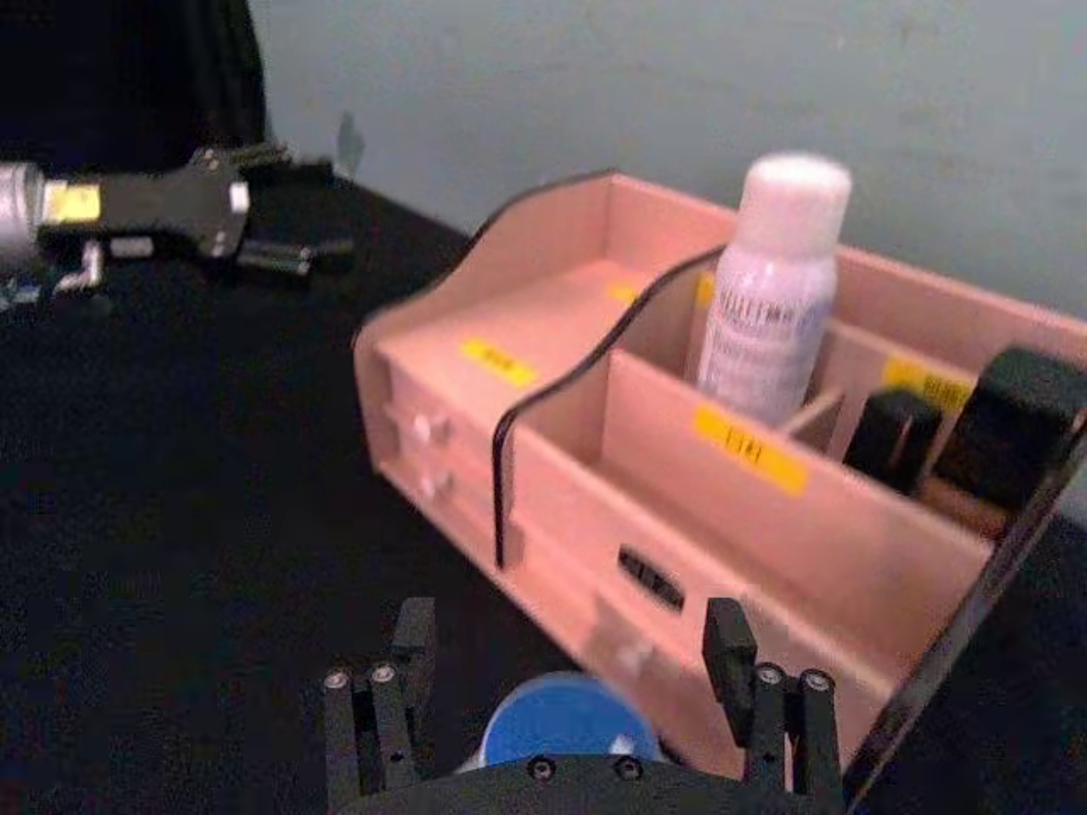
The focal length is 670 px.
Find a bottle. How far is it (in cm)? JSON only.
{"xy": [775, 287], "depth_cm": 23.6}
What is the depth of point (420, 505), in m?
0.362
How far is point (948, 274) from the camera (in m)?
0.374
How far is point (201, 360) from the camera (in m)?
0.480
